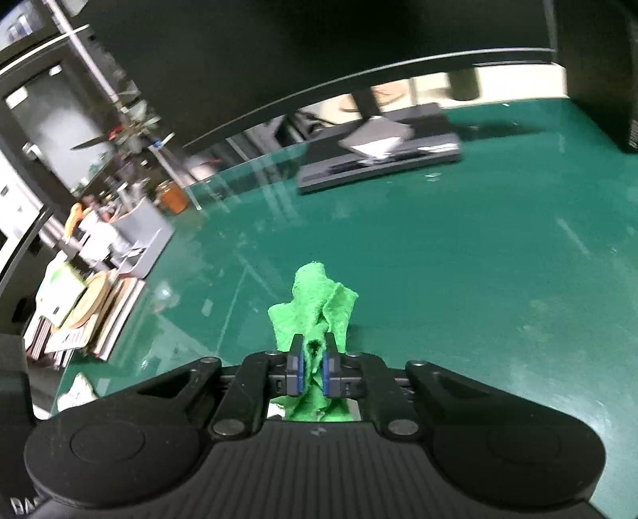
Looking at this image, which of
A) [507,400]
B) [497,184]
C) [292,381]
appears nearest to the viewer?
[507,400]

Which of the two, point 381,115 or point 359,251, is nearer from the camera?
point 359,251

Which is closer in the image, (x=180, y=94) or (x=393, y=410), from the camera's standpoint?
(x=393, y=410)

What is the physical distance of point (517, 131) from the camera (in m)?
0.302

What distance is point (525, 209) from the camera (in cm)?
23.2

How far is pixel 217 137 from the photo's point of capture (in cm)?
37.6

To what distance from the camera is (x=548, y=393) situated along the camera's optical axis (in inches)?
5.47

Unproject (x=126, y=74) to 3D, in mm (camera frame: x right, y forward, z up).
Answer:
(-271, 289, 283)

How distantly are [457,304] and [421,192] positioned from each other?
0.480 feet

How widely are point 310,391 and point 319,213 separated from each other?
0.826 ft

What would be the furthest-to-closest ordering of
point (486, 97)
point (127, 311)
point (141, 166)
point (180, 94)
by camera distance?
1. point (141, 166)
2. point (486, 97)
3. point (127, 311)
4. point (180, 94)

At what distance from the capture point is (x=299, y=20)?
237 millimetres

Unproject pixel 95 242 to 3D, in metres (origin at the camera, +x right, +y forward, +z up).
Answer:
(-0.406, 0.439, 0.052)

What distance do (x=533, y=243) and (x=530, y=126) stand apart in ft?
0.751

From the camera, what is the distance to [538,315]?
0.174 meters

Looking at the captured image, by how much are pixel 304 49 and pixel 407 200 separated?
20.9 cm

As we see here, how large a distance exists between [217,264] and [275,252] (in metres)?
0.090

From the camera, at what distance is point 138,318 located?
0.386 meters

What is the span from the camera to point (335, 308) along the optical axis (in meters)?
0.169

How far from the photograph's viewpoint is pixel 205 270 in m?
0.382

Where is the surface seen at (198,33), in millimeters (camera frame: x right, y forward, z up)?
(-141, 251, 287)

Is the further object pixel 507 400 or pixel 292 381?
pixel 292 381

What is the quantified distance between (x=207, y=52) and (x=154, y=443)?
1.289 ft
